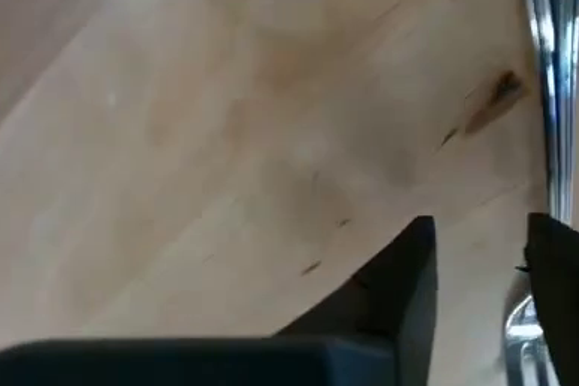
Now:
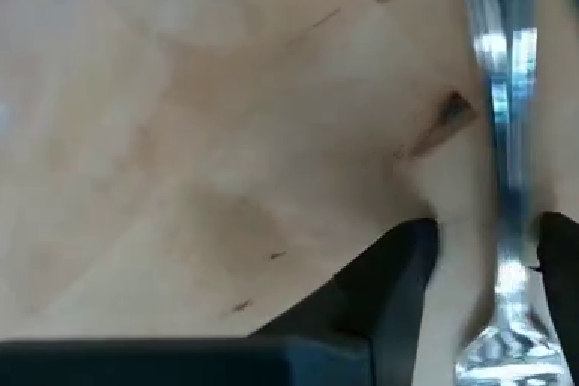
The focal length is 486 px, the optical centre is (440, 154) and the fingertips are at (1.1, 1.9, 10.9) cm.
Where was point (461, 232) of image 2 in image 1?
[512, 199]
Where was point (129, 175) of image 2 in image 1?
[221, 150]
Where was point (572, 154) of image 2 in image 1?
out of view
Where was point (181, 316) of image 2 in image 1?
[260, 278]
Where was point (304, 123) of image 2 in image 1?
[372, 103]
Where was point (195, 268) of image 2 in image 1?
[273, 234]
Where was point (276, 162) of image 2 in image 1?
[344, 138]
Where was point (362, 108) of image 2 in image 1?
[426, 88]
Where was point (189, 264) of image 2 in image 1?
[269, 229]
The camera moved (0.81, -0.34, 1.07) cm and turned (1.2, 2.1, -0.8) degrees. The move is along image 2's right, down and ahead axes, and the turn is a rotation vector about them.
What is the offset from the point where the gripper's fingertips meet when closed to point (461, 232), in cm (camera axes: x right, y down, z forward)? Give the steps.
Same point in image 1: (512, 199)
Lens distortion: small
With the camera's turn undone = (512, 199) rotated by (-1.2, -2.1, 0.8) degrees = (493, 210)
Disparity in x = 493 - 461 = 32 px
Pixels from centre = 493 - 440 = 53 px
Depth = (focal length * move right - pixels from centre * move ahead) / disparity = (486 * 0.81 - 53 * 1.07) / 32 = (393.66 - 56.71) / 32 = 336.95 / 32 = 10.5 cm
Right of the camera = (x - centre x) * depth / focal length = (461 - 440) * 10.5 / 486 = 0.5 cm
Down from the camera = (y - centre y) * depth / focal length = (232 - 154) * 10.5 / 486 = 1.7 cm
Offset = (right, down, depth) - fingertips = (0.5, 1.7, 10.5) - (1.1, 1.9, 10.9) = (-0.6, -0.2, -0.4) cm
Would the fingertips close on that exact spot? yes
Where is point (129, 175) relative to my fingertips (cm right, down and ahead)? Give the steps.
Same point in image 1: (221, 150)
Lens distortion: small
With the camera's turn undone = (221, 150) rotated by (-1.2, -2.1, 0.8) degrees = (199, 157)
Disparity in x = 199 - 129 = 70 px
Pixels from centre = 199 - 440 = -241 px
Depth = (focal length * move right - pixels from centre * move ahead) / disparity = (486 * 0.81 - (-241) * 1.07) / 70 = (393.66 - (-257.87)) / 70 = 651.53 / 70 = 9.3 cm
Right of the camera = (x - centre x) * depth / focal length = (129 - 440) * 9.3 / 486 = -6.0 cm
Down from the camera = (y - centre y) * depth / focal length = (175 - 154) * 9.3 / 486 = 0.4 cm
Offset = (right, down, depth) - fingertips = (-6.0, 0.4, 9.3) - (1.1, 1.9, 10.9) = (-7.1, -1.5, -1.6) cm
Would the fingertips close on that exact spot? no
